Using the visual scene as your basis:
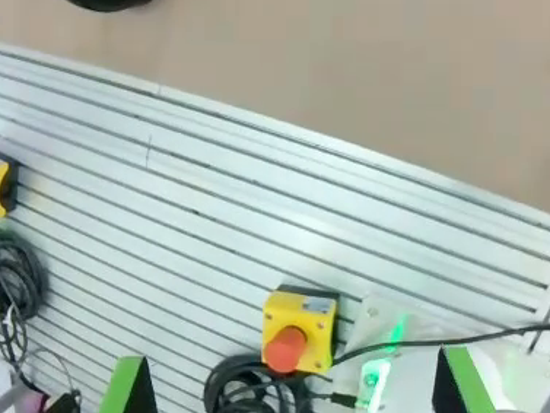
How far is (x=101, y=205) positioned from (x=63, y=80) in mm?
170

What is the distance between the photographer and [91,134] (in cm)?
64.2

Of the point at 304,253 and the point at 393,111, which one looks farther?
the point at 304,253

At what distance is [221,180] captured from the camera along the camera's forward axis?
23.44 inches

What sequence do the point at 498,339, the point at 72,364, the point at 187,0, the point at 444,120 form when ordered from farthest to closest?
1. the point at 72,364
2. the point at 498,339
3. the point at 187,0
4. the point at 444,120

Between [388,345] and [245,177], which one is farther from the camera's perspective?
[245,177]

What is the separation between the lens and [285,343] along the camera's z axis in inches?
20.43

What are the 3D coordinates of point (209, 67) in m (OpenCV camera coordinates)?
(-0.053, -0.111, 0.414)

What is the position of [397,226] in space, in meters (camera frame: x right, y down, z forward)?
(0.126, 0.021, 0.537)

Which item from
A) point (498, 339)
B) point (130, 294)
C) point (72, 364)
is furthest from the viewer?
point (72, 364)

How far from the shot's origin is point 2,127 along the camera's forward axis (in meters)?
0.697

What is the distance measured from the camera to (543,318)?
50.7cm

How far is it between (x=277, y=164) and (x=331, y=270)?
13.1 cm

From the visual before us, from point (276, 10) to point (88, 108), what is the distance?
1.135ft

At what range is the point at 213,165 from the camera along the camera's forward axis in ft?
1.943

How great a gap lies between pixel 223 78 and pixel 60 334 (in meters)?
0.563

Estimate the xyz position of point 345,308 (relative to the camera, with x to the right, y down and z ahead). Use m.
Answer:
(0.078, 0.115, 0.585)

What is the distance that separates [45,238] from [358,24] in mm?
566

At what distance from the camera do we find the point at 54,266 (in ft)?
2.415

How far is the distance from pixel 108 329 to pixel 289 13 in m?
0.545

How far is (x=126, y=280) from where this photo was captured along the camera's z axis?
69.4cm

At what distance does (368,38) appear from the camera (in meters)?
0.362

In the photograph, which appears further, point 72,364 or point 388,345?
point 72,364
